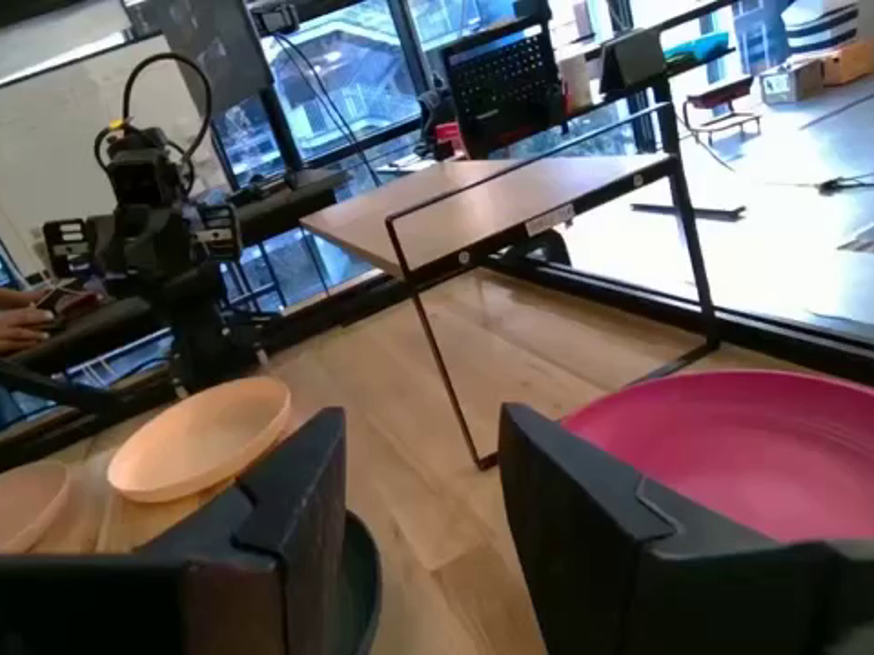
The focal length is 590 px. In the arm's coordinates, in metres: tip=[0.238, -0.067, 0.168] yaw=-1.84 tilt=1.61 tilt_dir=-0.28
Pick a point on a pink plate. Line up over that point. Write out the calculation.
Pink plate: pixel (796, 452)
Spot straight below the gripper: below the picture
Error right in the picture ≈ 0.165 m
Error up in the picture ≈ 0.173 m
Picture right, in the arm's axes = (cos(yaw), sin(yaw)) = (cos(-1.84), sin(-1.84)) = (-0.266, -0.964)
Picture up, in the arm's axes = (-sin(yaw), cos(yaw)) = (0.964, -0.266)
Move = error right × picture right + error up × picture up = 0.165 × (-0.266, -0.964) + 0.173 × (0.964, -0.266) = (0.123, -0.205) m
Target = tip + move = (0.238, -0.067) + (0.123, -0.205) = (0.361, -0.272) m
Distance to move = √(0.123² + (-0.205)²) = 0.239 m
Lined up to begin with (within 0.02 m)? 0.239 ≥ 0.02, so no
